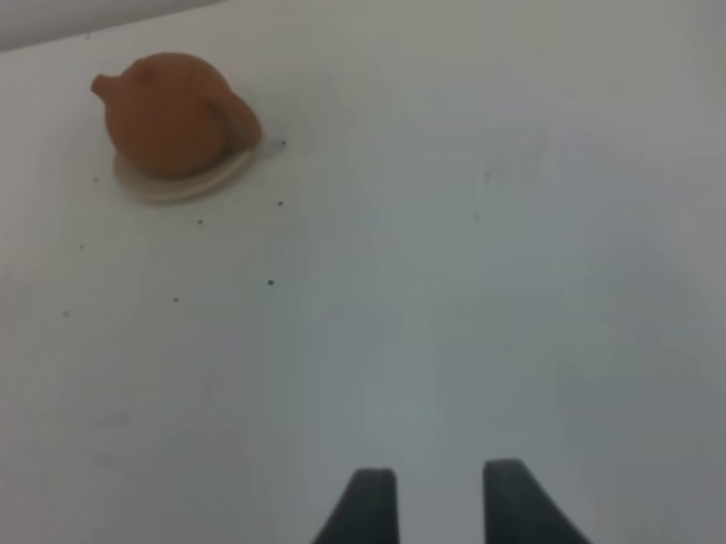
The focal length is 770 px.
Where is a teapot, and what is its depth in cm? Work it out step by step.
Pixel: (172, 114)
Edges: (111, 138), (232, 91)
Span in the image = sqrt((232 - 111)**2 + (138 - 91)**2) = 130 px
True span ~ 8.6 cm
Distance from the camera = focal length * true span / span in the image = 770 * 8.6 / 130 = 50.9 cm
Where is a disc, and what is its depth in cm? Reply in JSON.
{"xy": [177, 189], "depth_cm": 54.2}
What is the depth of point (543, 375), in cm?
40.1
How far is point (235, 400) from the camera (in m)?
0.429
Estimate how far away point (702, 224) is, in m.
0.442
